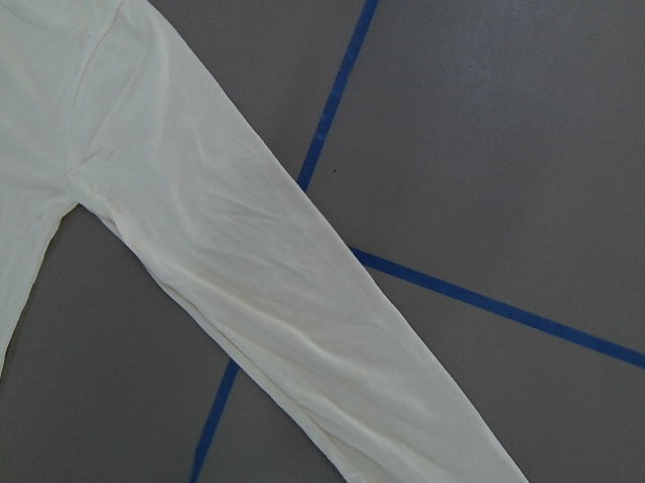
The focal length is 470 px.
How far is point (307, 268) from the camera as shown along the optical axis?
368mm

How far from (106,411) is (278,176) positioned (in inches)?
9.46

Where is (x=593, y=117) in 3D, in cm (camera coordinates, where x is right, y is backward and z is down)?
(20.2, -34.8, -9.2)

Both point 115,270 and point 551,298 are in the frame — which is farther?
point 115,270

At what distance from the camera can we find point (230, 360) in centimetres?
37.4

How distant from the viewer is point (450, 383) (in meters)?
0.354

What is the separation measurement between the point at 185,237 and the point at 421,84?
0.224 meters

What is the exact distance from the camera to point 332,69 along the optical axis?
1.217 feet

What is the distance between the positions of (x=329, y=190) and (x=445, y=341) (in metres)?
0.148

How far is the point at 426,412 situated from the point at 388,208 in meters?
0.158

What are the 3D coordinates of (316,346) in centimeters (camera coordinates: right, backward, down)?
(-0.5, -36.4, 8.3)

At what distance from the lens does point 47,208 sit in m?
0.391

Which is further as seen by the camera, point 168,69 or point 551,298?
point 168,69

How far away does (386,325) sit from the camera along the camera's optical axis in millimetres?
360

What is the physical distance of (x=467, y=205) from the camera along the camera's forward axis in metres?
0.357

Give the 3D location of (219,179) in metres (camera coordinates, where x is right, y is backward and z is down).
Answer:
(-0.085, -0.379, -0.049)

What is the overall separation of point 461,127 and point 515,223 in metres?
0.085

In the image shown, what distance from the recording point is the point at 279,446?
369mm

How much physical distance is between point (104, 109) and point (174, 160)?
0.247ft

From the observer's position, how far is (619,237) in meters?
0.345

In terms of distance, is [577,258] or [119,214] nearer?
[577,258]
